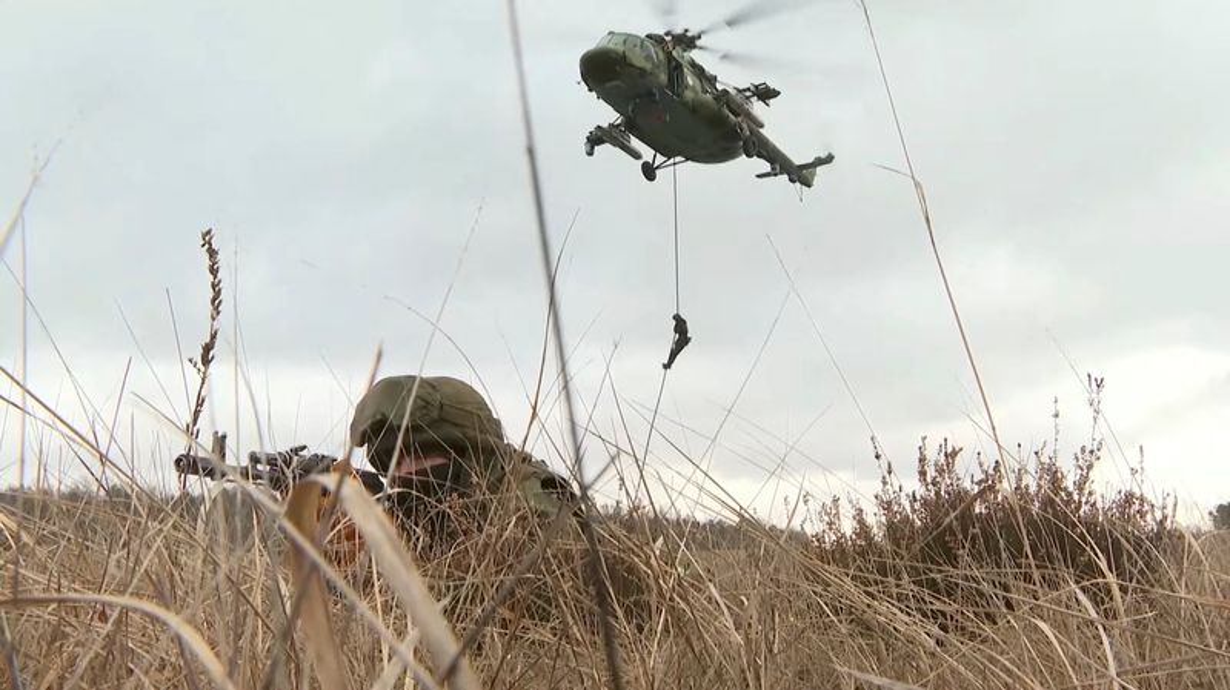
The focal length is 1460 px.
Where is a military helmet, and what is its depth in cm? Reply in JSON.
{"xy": [426, 420], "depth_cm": 276.5}
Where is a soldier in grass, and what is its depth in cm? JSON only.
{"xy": [448, 454], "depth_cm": 274.1}
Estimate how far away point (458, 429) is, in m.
2.754
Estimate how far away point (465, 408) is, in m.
2.800
